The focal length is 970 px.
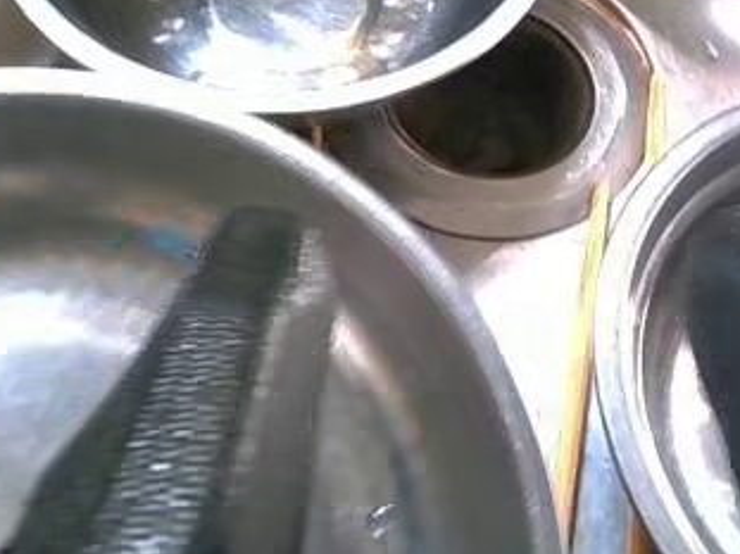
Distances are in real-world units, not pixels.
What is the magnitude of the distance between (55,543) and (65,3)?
0.24 meters

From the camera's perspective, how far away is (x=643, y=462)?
0.655ft

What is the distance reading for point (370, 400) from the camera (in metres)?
0.22

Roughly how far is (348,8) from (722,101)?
0.401 feet

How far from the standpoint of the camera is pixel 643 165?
0.927 feet

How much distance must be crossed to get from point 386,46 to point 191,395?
0.24 meters

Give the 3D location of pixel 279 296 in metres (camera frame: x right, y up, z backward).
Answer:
(-0.007, -0.001, -0.080)

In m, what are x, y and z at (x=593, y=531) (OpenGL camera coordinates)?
(0.052, -0.058, -0.230)

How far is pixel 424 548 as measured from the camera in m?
0.20

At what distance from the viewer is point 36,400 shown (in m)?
0.21

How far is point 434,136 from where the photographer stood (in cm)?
29.4

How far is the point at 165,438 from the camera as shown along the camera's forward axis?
0.07 metres

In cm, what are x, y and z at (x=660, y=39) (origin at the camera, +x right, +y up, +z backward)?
(9.6, 7.8, -30.8)

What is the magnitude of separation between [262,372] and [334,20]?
243 millimetres

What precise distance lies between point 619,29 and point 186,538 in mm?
283

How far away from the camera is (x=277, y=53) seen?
0.957 feet

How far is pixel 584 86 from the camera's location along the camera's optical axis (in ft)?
0.99
